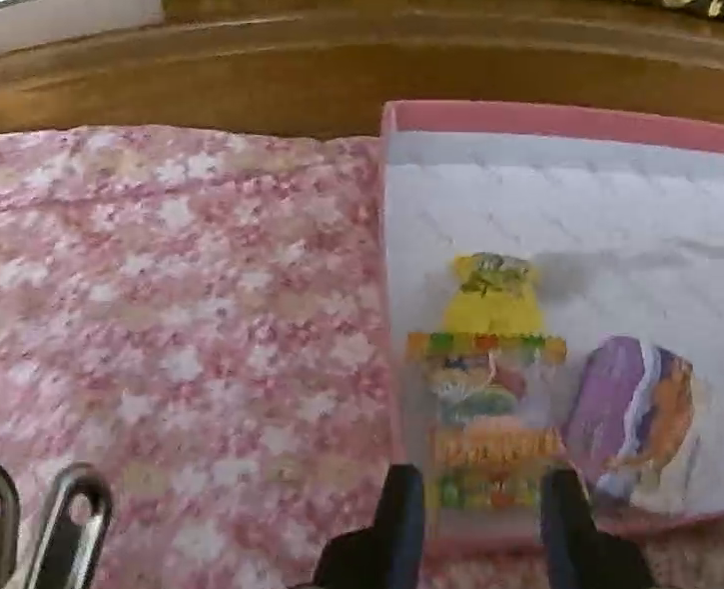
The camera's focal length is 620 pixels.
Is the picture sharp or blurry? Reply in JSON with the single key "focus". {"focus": "blurry"}
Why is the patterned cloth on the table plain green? It's pink with pale flowers, not green.
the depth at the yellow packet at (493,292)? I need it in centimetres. About 19.6cm.
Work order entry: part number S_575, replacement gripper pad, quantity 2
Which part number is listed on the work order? The part number listed is S_575.
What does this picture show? A gripper reaches over a white-lined tray with a pink rim that holds a few colorful packets, set on a floral cloth.
